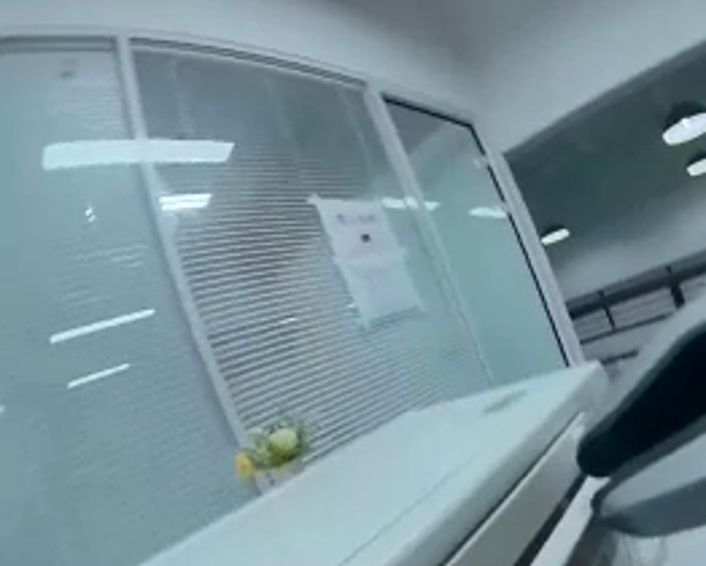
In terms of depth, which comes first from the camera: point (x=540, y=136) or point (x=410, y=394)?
point (x=410, y=394)
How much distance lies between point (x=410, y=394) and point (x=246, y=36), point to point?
158 cm
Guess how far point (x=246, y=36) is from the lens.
166 cm
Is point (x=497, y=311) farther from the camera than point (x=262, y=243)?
yes
